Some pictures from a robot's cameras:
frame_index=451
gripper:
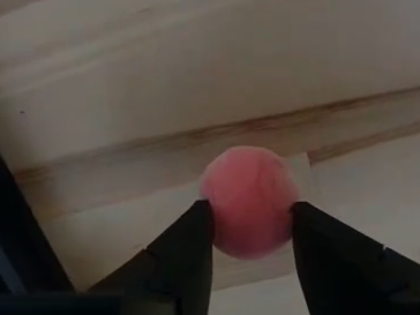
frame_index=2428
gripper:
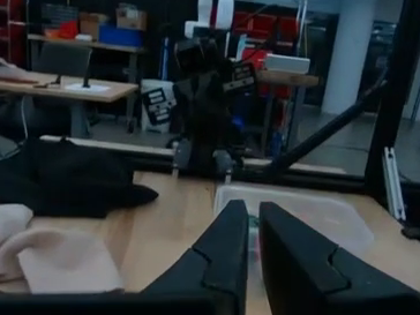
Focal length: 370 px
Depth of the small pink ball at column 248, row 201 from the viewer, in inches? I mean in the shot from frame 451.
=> 3.8 inches or so.
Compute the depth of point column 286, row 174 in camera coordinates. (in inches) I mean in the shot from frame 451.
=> 4.1 inches from the camera.
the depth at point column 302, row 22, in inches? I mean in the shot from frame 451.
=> Maybe 4.1 inches.
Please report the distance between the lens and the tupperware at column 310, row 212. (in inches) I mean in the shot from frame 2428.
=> Maybe 19.6 inches.
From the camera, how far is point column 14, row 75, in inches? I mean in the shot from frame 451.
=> Close to 4.7 inches.
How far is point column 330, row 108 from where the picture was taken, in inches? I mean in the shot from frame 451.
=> Looks like 4.4 inches.
